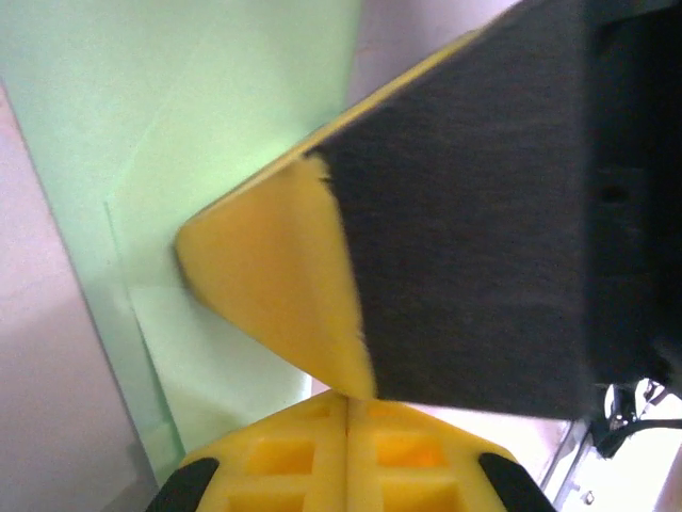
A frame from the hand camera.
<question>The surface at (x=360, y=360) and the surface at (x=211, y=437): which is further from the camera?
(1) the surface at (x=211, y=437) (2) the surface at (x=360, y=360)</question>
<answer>1</answer>
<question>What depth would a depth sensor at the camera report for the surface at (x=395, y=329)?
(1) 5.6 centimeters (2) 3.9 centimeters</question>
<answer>1</answer>
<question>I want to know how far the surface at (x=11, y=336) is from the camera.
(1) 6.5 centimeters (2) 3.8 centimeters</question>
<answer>1</answer>
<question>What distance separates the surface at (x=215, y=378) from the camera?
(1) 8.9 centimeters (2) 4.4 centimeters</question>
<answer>1</answer>
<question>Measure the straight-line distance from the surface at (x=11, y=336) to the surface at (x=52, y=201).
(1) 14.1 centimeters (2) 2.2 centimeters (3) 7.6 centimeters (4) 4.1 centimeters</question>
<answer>2</answer>
